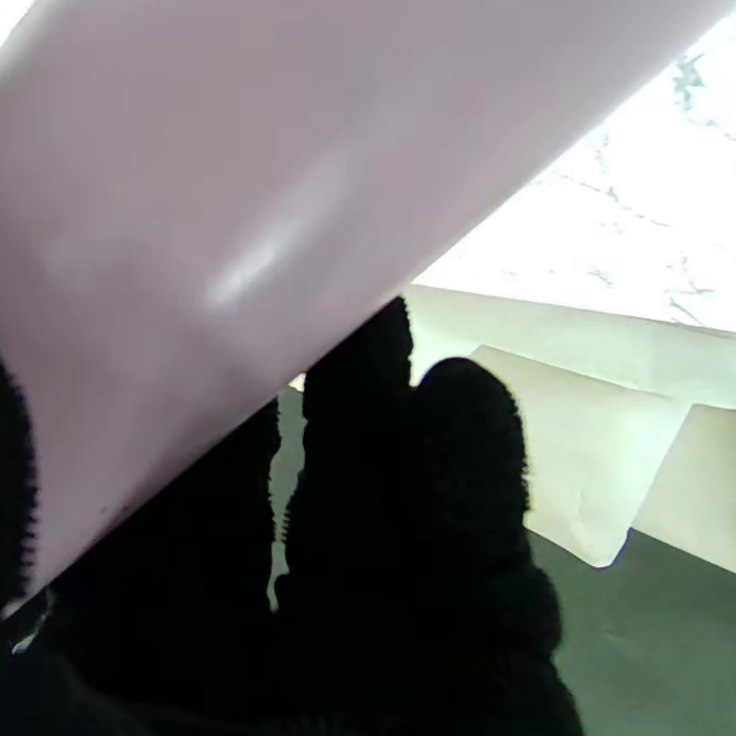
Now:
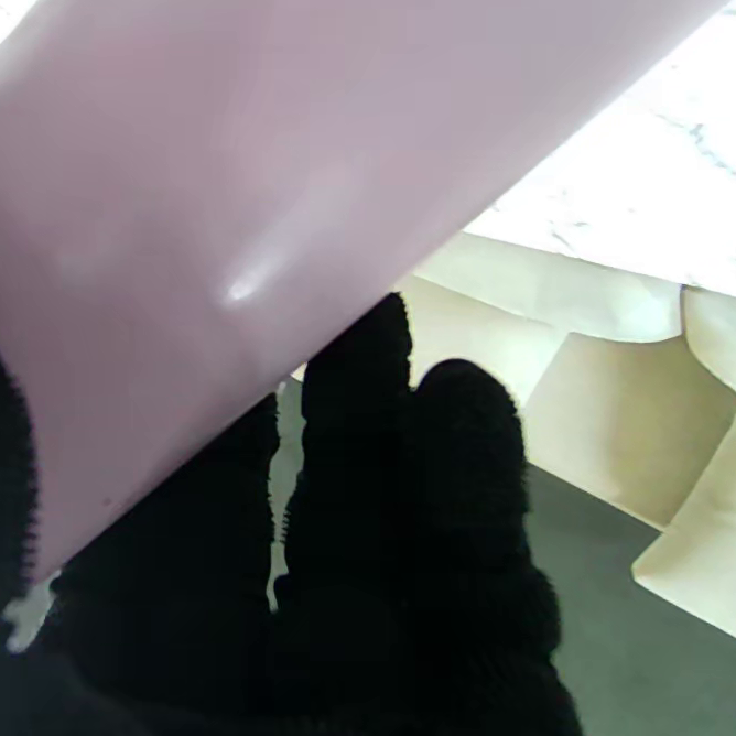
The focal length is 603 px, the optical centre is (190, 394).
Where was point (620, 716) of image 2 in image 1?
out of view
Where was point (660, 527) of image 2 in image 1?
out of view
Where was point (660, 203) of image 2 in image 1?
out of view
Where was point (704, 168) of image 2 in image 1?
out of view
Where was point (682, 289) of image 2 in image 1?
out of view
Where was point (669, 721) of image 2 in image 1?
out of view
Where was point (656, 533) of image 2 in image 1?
out of view
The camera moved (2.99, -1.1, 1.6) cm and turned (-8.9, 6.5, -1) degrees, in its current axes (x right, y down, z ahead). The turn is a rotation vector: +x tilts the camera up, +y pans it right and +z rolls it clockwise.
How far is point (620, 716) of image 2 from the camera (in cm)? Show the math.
Match in image 1: out of view, so can't triangulate
Depth by eye ≈ 42.6 cm
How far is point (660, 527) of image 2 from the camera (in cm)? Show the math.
Match in image 1: out of view, so can't triangulate
Depth by eye ≈ 43.4 cm
